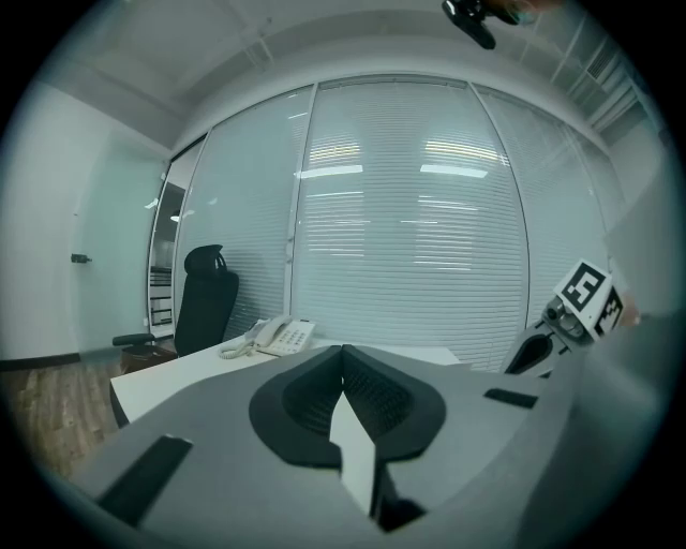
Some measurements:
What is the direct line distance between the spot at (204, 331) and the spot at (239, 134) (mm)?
Estimated: 1347 mm.
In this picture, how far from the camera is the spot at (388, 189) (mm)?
Looks like 646 mm.
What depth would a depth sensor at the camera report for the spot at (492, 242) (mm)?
The depth is 546 mm.
